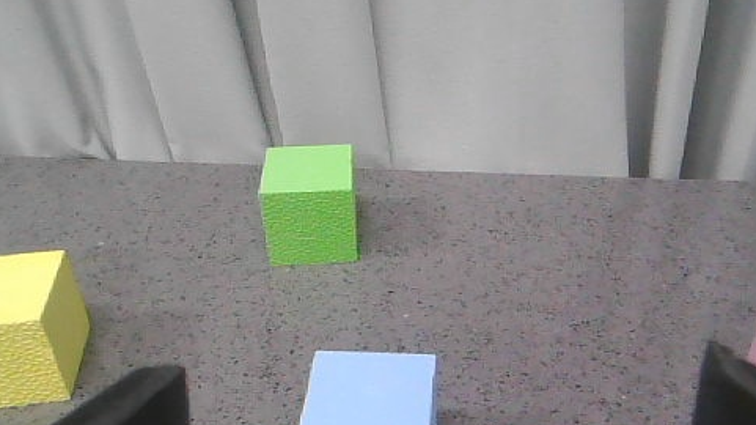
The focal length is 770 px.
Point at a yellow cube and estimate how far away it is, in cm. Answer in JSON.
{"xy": [8, 310], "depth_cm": 40.7}
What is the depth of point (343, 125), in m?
0.619
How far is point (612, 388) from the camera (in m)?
0.445
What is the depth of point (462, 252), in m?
0.551
